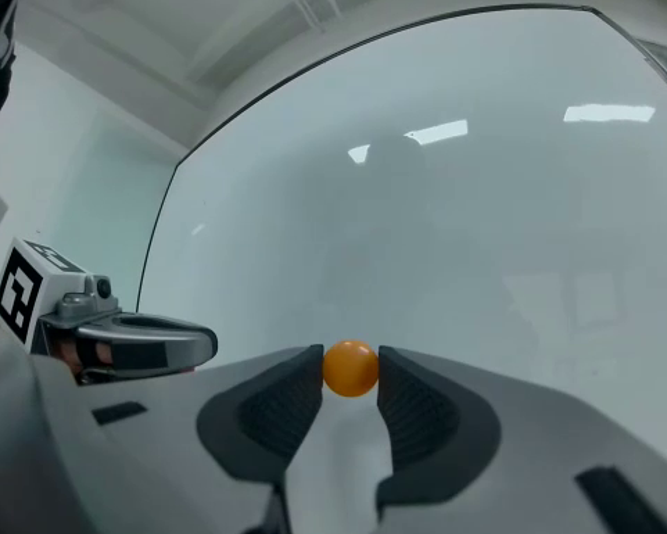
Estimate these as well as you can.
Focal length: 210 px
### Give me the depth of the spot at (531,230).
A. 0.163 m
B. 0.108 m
B. 0.108 m

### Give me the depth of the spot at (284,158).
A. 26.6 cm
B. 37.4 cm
A. 26.6 cm

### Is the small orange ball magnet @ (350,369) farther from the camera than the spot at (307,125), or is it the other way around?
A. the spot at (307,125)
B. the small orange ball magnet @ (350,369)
A. the spot at (307,125)

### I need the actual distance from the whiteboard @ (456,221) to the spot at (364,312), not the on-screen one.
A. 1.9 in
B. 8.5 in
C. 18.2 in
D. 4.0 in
D. 4.0 in

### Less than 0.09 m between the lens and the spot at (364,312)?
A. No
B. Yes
A. No

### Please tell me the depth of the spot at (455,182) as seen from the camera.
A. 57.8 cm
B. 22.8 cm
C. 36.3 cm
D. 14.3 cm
D. 14.3 cm

